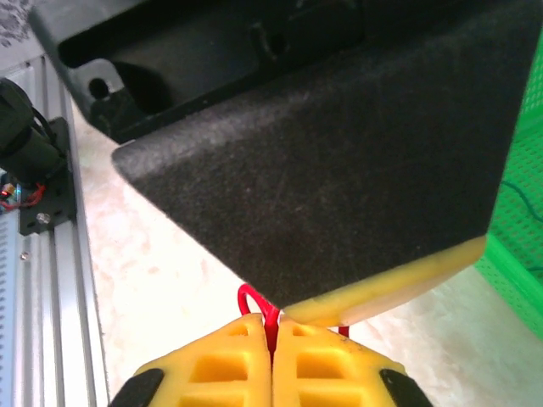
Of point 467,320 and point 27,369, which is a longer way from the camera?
point 27,369
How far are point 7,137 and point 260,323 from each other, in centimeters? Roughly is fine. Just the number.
42
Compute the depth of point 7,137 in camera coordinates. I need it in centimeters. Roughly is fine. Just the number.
37
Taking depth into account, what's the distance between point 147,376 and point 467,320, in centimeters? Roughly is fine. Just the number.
30
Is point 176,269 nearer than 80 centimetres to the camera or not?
Yes.
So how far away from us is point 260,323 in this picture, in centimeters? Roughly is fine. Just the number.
8
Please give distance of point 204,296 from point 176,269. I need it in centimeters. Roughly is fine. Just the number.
5
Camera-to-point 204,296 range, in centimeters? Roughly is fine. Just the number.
33
